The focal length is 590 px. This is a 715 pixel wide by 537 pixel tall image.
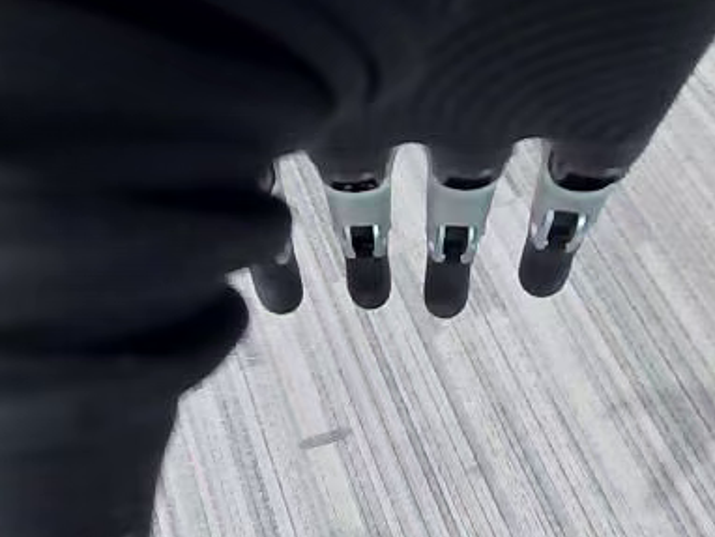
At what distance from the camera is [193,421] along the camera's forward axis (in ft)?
2.054

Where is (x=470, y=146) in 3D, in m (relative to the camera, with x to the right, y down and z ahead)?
(0.017, -0.018, 0.093)

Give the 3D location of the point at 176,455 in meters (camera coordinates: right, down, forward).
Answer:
(-0.193, 0.201, 0.615)

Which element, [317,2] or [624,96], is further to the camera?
[624,96]

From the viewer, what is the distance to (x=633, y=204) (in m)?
0.640

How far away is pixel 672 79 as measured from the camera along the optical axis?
0.080 m

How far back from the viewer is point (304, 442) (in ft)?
1.967

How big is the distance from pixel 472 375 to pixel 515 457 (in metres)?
0.093

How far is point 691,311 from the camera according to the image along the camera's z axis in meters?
0.582

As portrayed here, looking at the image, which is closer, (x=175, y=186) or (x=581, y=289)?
(x=175, y=186)

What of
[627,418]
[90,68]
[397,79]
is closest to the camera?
[90,68]

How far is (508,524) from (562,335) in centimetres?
19.8

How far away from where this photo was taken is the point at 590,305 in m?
0.604

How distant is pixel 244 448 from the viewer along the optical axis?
0.605 metres

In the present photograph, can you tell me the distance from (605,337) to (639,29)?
573 millimetres

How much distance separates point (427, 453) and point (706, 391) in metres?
0.275

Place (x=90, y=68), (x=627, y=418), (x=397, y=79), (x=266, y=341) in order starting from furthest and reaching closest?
(x=266, y=341), (x=627, y=418), (x=397, y=79), (x=90, y=68)

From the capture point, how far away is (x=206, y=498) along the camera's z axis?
0.592 m

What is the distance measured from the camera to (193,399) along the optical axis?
2.072 feet

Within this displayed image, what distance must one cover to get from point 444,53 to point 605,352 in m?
0.577

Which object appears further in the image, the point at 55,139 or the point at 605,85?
the point at 605,85

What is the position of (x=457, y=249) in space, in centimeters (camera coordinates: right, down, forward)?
(3.6, -0.6, 21.5)

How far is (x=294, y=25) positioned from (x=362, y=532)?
57.8 cm
